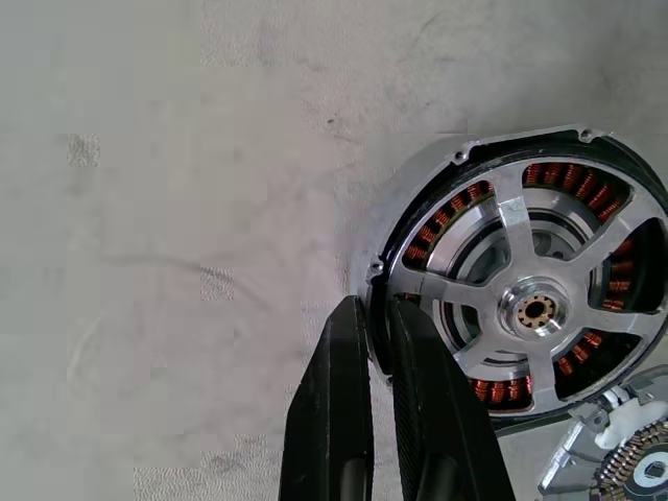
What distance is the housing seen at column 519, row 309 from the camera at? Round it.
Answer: 4 in
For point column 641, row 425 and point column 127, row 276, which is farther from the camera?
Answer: point column 641, row 425
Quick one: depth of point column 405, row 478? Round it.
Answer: 3 in
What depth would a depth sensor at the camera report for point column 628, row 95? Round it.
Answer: 6 in
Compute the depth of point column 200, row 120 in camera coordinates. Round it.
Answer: 5 in
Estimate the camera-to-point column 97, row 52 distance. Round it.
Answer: 4 in
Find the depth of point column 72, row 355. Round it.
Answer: 4 in
